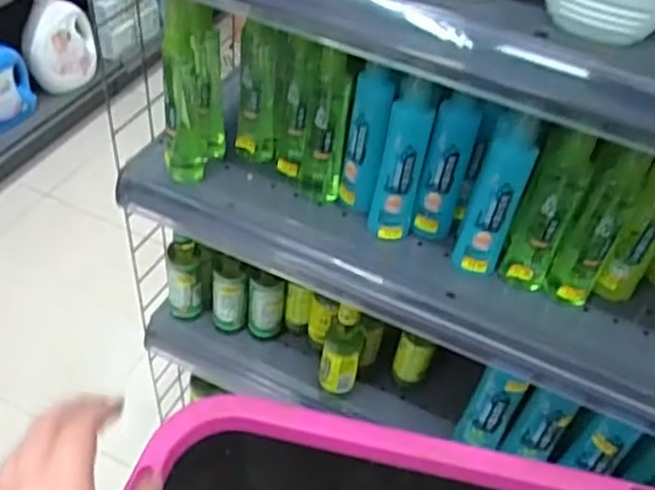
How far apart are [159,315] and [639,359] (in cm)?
52.1

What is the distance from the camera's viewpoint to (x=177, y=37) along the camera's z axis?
0.531 metres

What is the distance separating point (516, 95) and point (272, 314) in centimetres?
39.3

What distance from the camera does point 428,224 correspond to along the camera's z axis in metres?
0.593

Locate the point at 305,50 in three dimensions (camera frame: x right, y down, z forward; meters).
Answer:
(-0.018, -0.161, 0.559)

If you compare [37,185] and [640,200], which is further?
[37,185]

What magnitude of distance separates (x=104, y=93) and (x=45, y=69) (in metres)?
0.192

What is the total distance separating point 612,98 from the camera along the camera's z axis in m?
0.442

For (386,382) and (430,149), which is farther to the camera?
(386,382)

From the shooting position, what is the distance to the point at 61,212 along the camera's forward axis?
2.001m

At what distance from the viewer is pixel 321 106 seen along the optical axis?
0.556m

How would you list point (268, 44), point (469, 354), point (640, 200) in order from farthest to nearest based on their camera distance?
point (469, 354)
point (268, 44)
point (640, 200)

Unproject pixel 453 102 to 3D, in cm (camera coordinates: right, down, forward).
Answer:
(9.6, -10.9, 51.3)

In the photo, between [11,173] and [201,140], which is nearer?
[201,140]

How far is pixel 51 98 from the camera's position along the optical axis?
6.794 feet

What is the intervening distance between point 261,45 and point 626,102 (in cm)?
29.5

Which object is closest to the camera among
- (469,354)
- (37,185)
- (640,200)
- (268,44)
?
(640,200)

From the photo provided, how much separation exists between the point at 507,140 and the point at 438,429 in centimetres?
37.5

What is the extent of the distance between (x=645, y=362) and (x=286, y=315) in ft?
1.264

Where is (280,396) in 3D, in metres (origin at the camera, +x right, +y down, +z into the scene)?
(-0.056, 0.179, 0.798)

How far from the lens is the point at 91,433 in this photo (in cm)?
39.0

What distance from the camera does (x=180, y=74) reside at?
1.803ft

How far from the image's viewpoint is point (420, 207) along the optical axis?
583 mm
